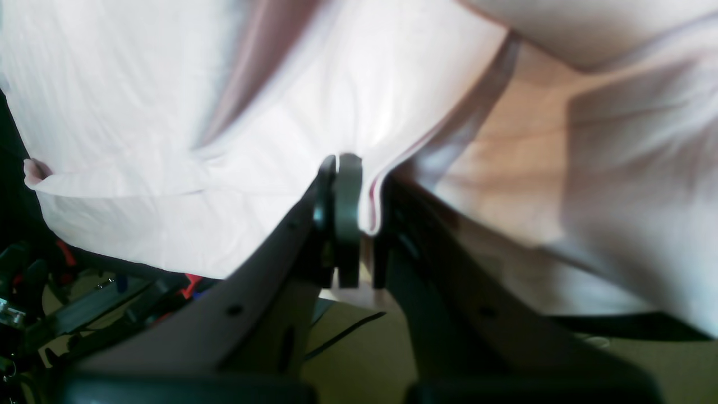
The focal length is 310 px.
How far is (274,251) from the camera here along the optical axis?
0.245ft

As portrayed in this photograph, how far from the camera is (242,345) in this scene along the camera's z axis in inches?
2.01

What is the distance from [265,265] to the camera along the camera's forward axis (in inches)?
2.78

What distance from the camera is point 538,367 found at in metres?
0.047

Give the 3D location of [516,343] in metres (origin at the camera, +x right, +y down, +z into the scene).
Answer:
(0.027, 0.024, 0.052)

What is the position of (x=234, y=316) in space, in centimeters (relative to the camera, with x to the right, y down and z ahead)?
(-2.3, 2.1, 5.7)

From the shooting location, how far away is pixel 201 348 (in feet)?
0.164

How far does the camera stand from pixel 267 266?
7.0 centimetres

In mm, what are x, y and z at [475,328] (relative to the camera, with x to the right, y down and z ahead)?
(21, 23, 55)

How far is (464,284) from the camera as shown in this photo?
0.066 meters

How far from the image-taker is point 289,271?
6.9cm

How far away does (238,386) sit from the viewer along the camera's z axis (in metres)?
0.040
